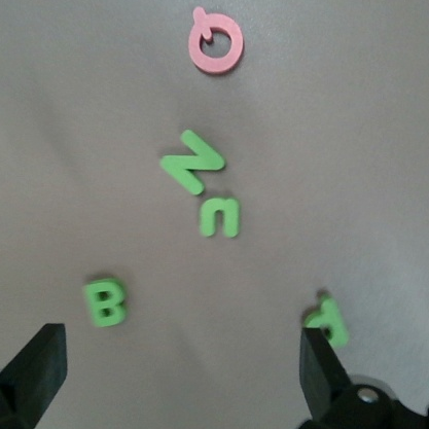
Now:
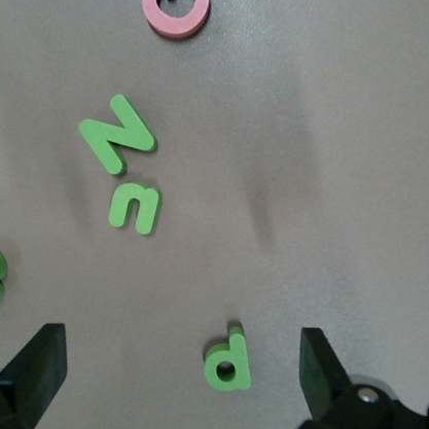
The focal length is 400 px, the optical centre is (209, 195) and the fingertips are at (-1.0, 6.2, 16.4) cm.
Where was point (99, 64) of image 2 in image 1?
[163, 108]
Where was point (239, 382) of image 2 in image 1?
[338, 338]
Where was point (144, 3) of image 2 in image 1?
[190, 53]
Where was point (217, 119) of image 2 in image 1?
[269, 130]
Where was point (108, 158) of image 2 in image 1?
[189, 183]
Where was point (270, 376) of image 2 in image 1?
[362, 330]
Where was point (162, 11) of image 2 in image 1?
[206, 55]
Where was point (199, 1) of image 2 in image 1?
[234, 40]
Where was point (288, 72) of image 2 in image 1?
[320, 77]
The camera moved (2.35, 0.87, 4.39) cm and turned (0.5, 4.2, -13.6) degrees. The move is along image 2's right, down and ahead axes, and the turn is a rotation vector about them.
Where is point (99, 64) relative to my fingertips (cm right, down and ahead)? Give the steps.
In image 1: (163, 108)
Lens distortion: small
With the camera's turn undone = (163, 108) rotated by (-0.5, -4.2, 13.6) degrees = (155, 99)
Shift in x = 155 - 99 = 56 px
Pixels from centre = 155 - 209 = -54 px
Depth = (focal length * move right - pixels from centre * move ahead) / shift = (400 * 2.35 - (-54) * 4.39) / 56 = (940 - (-237.06)) / 56 = 1177.06 / 56 = 21.0 cm
Right of the camera = (x - centre x) * depth / focal length = (99 - 209) * 21.0 / 400 = -5.8 cm
Down from the camera = (y - centre y) * depth / focal length = (64 - 195) * 21.0 / 400 = -6.9 cm
Offset = (right, down, depth) - fingertips = (-5.8, -6.9, 21.0) - (-1.0, 6.2, 16.4) = (-4.8, -13.1, 4.6) cm
Between the fingers? no
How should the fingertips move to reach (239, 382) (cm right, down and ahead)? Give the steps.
In image 1: (338, 338)
Lens distortion: small
With the camera's turn undone = (338, 338) rotated by (-0.5, -4.2, 13.6) degrees = (270, 362)
Shift in x = 270 - 239 = 31 px
Pixels from centre = 270 - 209 = 61 px
Depth = (focal length * move right - pixels from centre * move ahead) / shift = (400 * 2.35 - 61 * 4.39) / 31 = (940 - 267.79) / 31 = 672.21 / 31 = 21.7 cm
Right of the camera = (x - centre x) * depth / focal length = (239 - 209) * 21.7 / 400 = 1.6 cm
Down from the camera = (y - centre y) * depth / focal length = (382 - 195) * 21.7 / 400 = 10.1 cm
Offset = (right, down, depth) - fingertips = (1.6, 10.1, 21.7) - (-1.0, 6.2, 16.4) = (2.6, 3.9, 5.3) cm
Between the fingers? no
